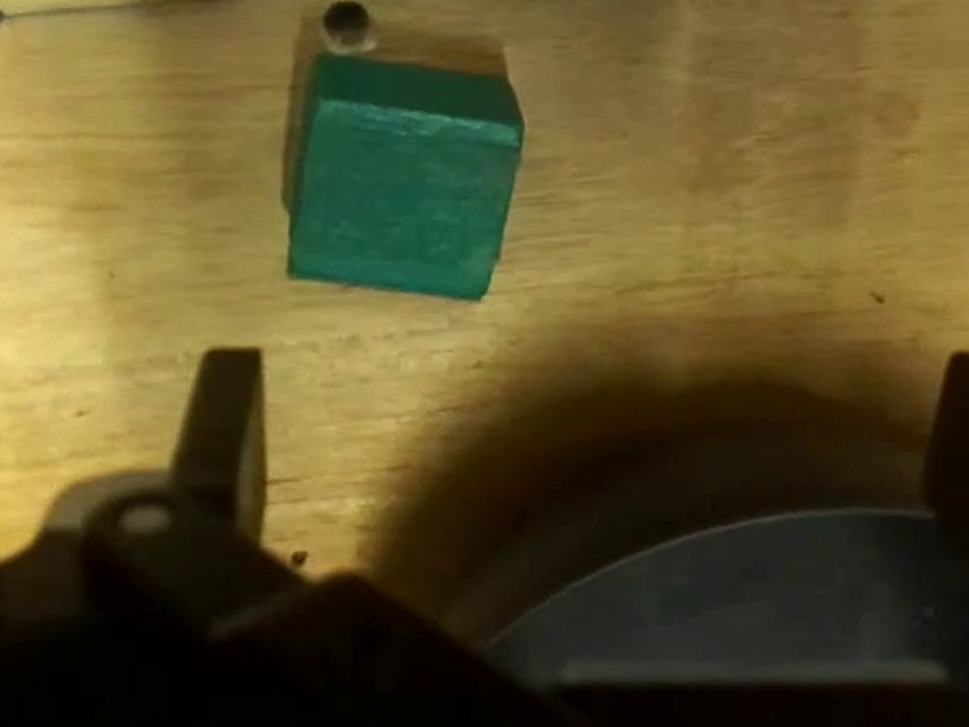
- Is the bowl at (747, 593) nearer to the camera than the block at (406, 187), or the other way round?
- The block
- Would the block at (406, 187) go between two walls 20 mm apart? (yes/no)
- No
